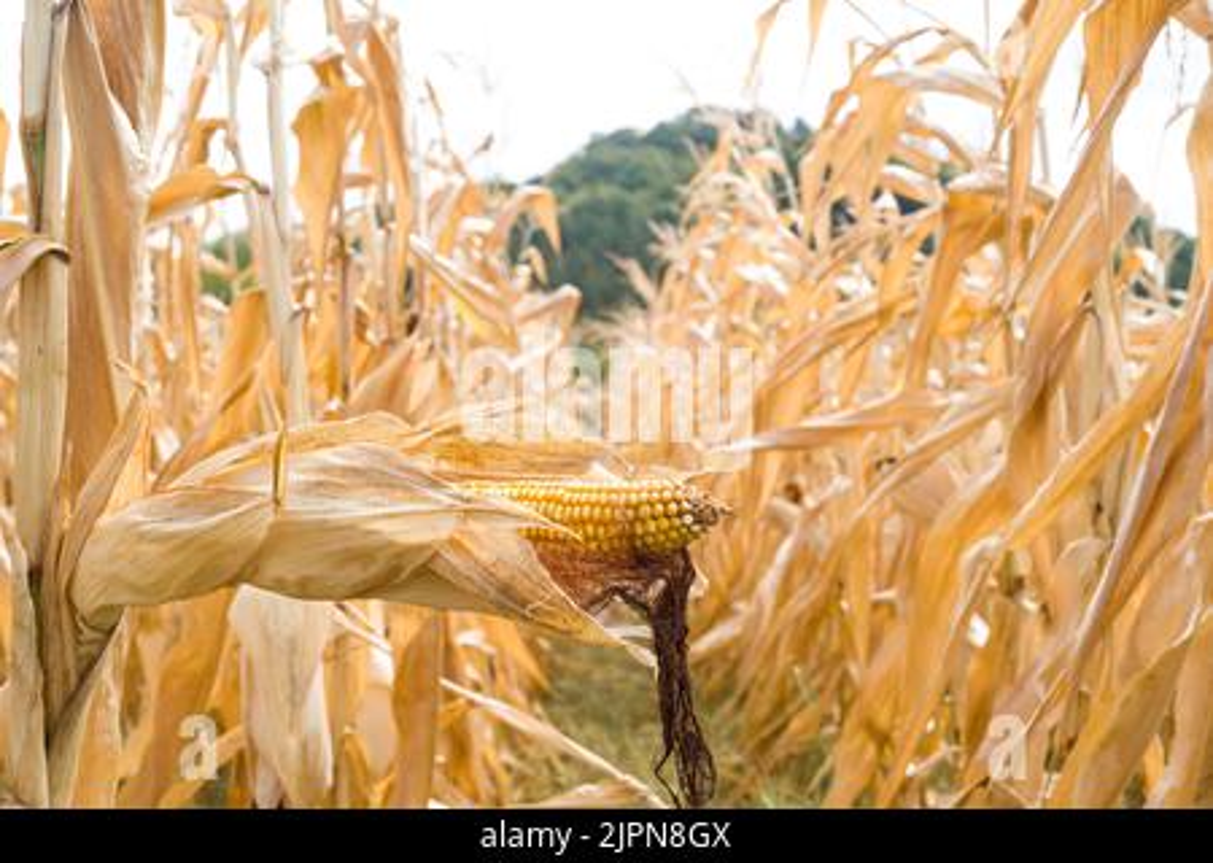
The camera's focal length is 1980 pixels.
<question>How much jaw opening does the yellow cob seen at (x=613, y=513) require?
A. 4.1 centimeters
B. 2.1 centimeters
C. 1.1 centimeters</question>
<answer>A</answer>
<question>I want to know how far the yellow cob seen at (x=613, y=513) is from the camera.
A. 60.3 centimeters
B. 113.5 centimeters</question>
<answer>B</answer>
